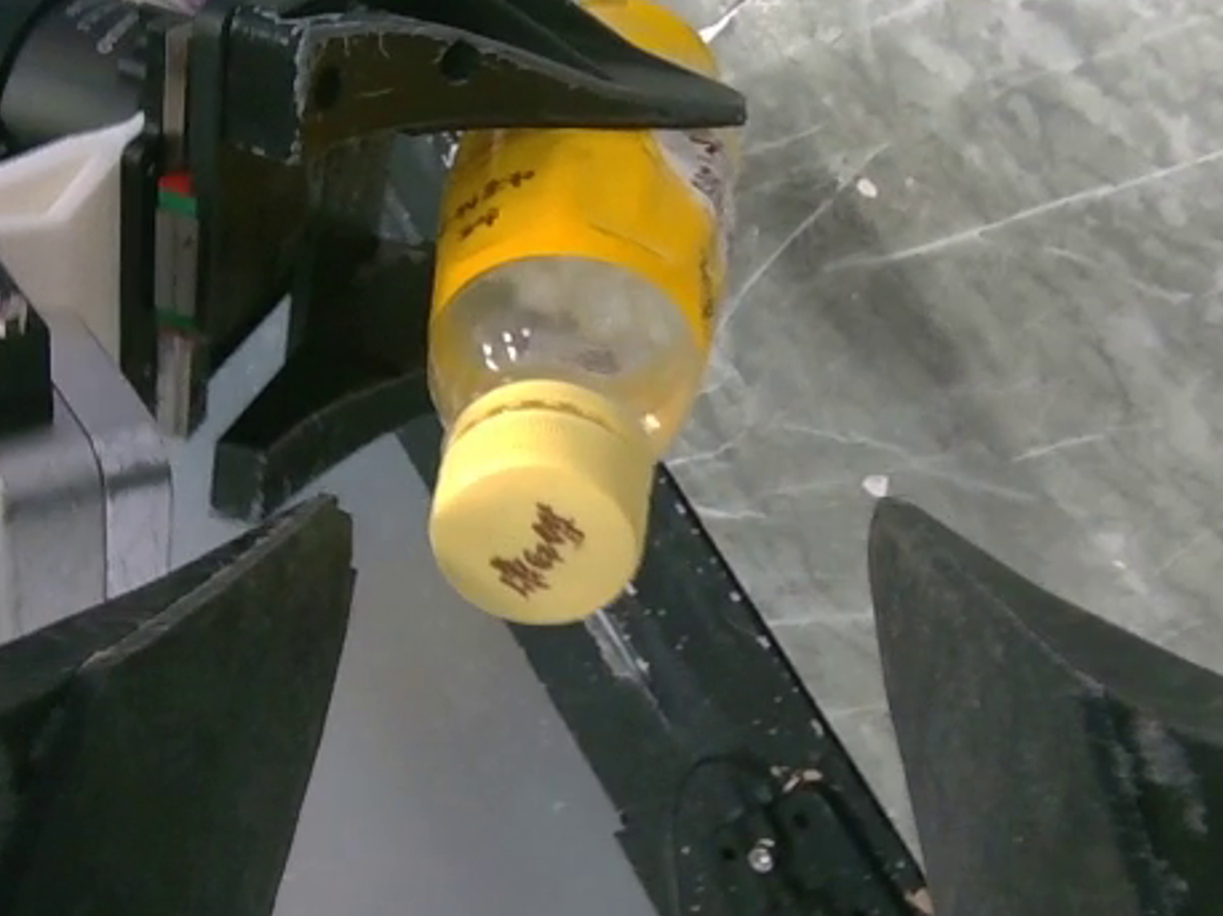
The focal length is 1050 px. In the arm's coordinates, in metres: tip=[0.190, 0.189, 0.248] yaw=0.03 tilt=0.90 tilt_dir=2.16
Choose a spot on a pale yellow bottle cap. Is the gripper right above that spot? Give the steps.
Pale yellow bottle cap: pixel (540, 498)
Spot straight below the gripper: (609, 515)
Error right in the picture ≈ -0.001 m
Error up in the picture ≈ 0.006 m
Picture right, in the arm's axes = (cos(yaw), sin(yaw)) = (cos(0.03), sin(0.03)) = (1.000, 0.030)
Picture up, in the arm's axes = (-sin(yaw), cos(yaw)) = (-0.030, 1.000)
Move = error right × picture right + error up × picture up = -0.001 × (1.000, 0.030) + 0.006 × (-0.030, 1.000) = (-0.001, 0.006) m
New position = tip + move = (0.190, 0.189) + (-0.001, 0.006) = (0.189, 0.195) m
Length of the move = √((-0.001)² + 0.006²) = 0.006 m
Lined up (within 0.02 m)? 0.006 < 0.02, so yes
